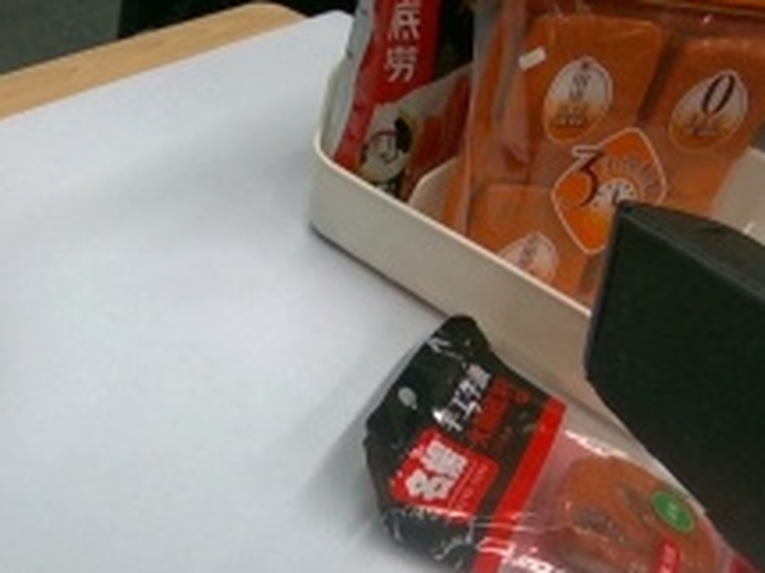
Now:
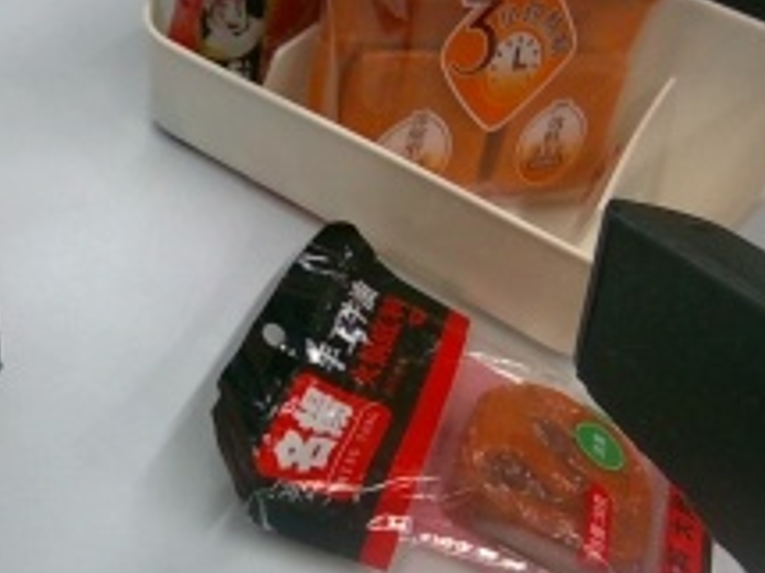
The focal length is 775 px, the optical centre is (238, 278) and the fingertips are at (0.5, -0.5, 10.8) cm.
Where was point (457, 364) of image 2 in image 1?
[554, 437]
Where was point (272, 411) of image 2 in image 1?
[403, 453]
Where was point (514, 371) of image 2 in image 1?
[601, 448]
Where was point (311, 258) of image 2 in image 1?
[437, 341]
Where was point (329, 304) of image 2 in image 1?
[450, 379]
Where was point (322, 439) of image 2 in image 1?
[442, 478]
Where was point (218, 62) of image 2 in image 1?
[370, 182]
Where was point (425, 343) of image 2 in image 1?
[527, 418]
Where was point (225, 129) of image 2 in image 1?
[371, 236]
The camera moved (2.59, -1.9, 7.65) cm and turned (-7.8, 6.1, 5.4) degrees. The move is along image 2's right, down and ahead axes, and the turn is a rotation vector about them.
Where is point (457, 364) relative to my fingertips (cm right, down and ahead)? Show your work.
Same point in image 1: (554, 437)
Lens distortion: small
With the camera's turn undone = (554, 437) rotated by (7.8, -6.1, -5.4) degrees = (465, 301)
Shift in y = 301 - 364 = -63 px
Pixels from centre = 301 - 278 = 23 px
Depth = (focal length * move down - pixels from centre * move ahead) / shift = (775 * (-1.9) - 23 * 7.65) / (-63) = (-1472.5 - 175.95) / (-63) = -1648.45 / (-63) = 26.2 cm
Right of the camera = (x - centre x) * depth / focal length = (457 - 238) * 26.2 / 775 = 7.4 cm
Down from the camera = (y - centre y) * depth / focal length = (364 - 278) * 26.2 / 775 = 2.9 cm
Offset = (right, down, depth) - fingertips = (7.4, 2.9, 26.2) - (0.5, -0.5, 10.8) = (6.9, 3.4, 15.4) cm
Would closing now pinch that exact spot? no
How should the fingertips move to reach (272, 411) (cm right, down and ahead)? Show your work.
Same point in image 1: (403, 453)
Lens distortion: small
With the camera's turn undone = (403, 453) rotated by (7.8, -6.1, -5.4) degrees = (326, 331)
Shift in y = 331 - 411 = -80 px
Pixels from centre = 331 - 278 = 53 px
Depth = (focal length * move down - pixels from centre * move ahead) / shift = (775 * (-1.9) - 53 * 7.65) / (-80) = (-1472.5 - 405.45) / (-80) = -1877.95 / (-80) = 23.5 cm
Right of the camera = (x - centre x) * depth / focal length = (272 - 238) * 23.5 / 775 = 1.0 cm
Down from the camera = (y - centre y) * depth / focal length = (411 - 278) * 23.5 / 775 = 4.0 cm
Offset = (right, down, depth) - fingertips = (1.0, 4.0, 23.5) - (0.5, -0.5, 10.8) = (0.5, 4.5, 12.7) cm
Would closing now pinch that exact spot? no
